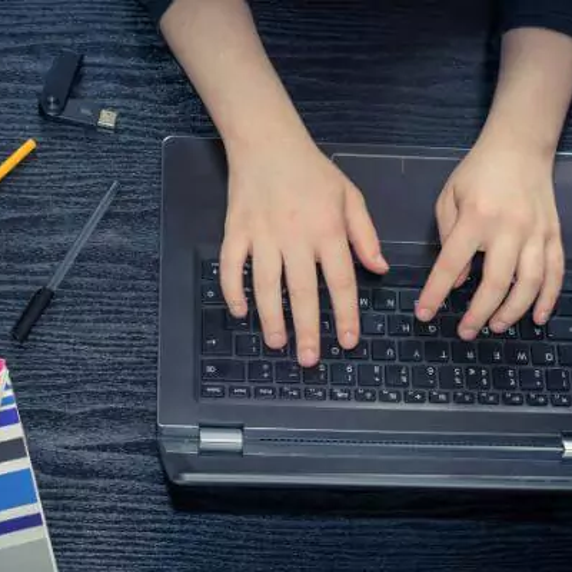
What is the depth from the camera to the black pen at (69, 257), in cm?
81.5
